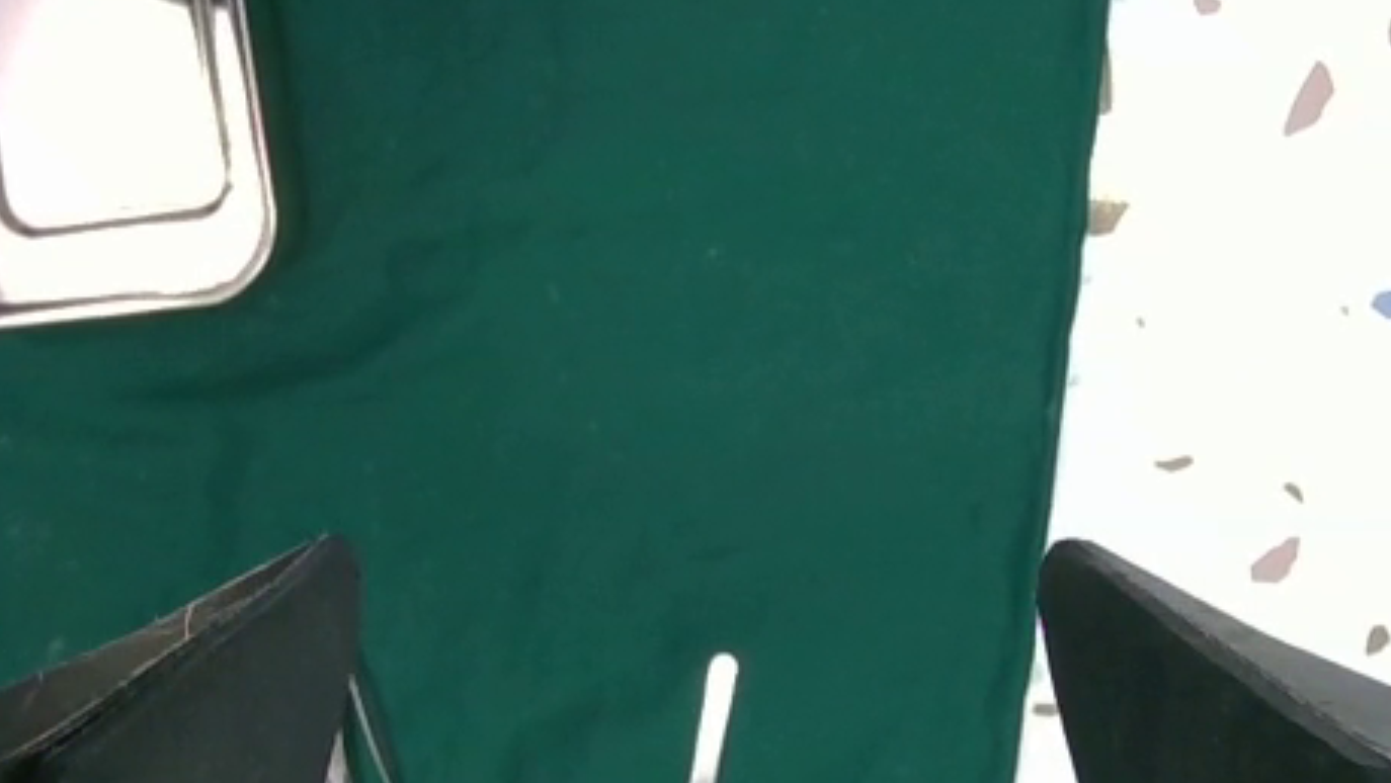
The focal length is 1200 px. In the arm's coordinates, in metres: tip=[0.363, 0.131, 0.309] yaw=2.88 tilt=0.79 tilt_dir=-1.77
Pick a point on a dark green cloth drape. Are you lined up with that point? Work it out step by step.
Dark green cloth drape: pixel (678, 4)
Spot straight below the gripper: (757, 402)
Offset right in the image ≈ -0.028 m
Offset up in the image ≈ 0.143 m
Image right, in the arm's axes = (cos(yaw), sin(yaw)) = (cos(2.88), sin(2.88)) = (-0.966, 0.259)
Image up, in the arm's axes = (-sin(yaw), cos(yaw)) = (-0.259, -0.966)
Move = offset right · image right + offset up · image up = -0.028 · (-0.966, 0.259) + 0.143 · (-0.259, -0.966) = (-0.010, -0.145) m
New position = tip + move = (0.363, 0.131) + (-0.010, -0.145) = (0.353, -0.014) m
Length of the move = √((-0.010)² + (-0.145)²) = 0.145 m
Lined up (within 0.02 m)? 0.145 ≥ 0.02, so no
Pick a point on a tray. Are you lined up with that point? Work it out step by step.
Tray: pixel (31, 125)
Spot straight below the gripper: (757, 402)
Offset right in the image ≈ -0.272 m
Offset up in the image ≈ 0.104 m
Image right, in the arm's axes = (cos(yaw), sin(yaw)) = (cos(2.88), sin(2.88)) = (-0.966, 0.259)
Image up, in the arm's axes = (-sin(yaw), cos(yaw)) = (-0.259, -0.966)
Move = offset right · image right + offset up · image up = -0.272 · (-0.966, 0.259) + 0.104 · (-0.259, -0.966) = (0.236, -0.171) m
New position = tip + move = (0.363, 0.131) + (0.236, -0.171) = (0.599, -0.040) m
Length of the move = √(0.236² + (-0.171)²) = 0.291 m
Lined up (within 0.02 m)? 0.291 ≥ 0.02, so no
